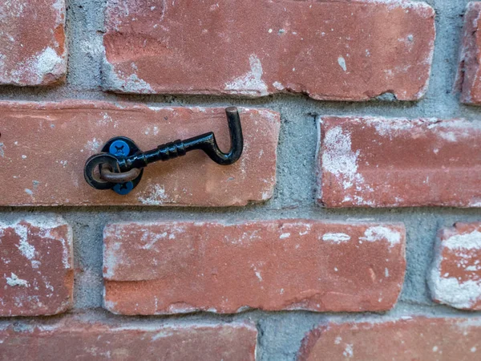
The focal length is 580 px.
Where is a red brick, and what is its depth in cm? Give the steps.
Position in the image: (252, 265)
Edge pixels: (103, 268), (404, 265)
Span in pixels = sqrt((404 - 103)**2 + (268 - 265)**2) = 301 px
Physical span ~ 21.0 cm
Distance = focal length * physical span / span in pixels = 580 * 21.0 / 301 = 40.5 cm
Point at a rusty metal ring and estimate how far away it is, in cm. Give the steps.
Position in the image: (118, 176)
Edge pixels: (100, 174), (138, 176)
Span in pixels = sqrt((138 - 100)**2 + (176 - 174)**2) = 38 px
Physical span ~ 2.4 cm
Distance = focal length * physical span / span in pixels = 580 * 2.4 / 38 = 36.6 cm
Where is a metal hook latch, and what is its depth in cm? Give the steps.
Position in the image: (133, 160)
Edge pixels: (83, 174), (240, 134)
Span in pixels = sqrt((240 - 83)**2 + (174 - 134)**2) = 162 px
Physical span ~ 10.4 cm
Distance = focal length * physical span / span in pixels = 580 * 10.4 / 162 = 37.2 cm
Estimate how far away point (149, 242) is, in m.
0.399
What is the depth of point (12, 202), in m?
0.387
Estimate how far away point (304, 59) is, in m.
0.389
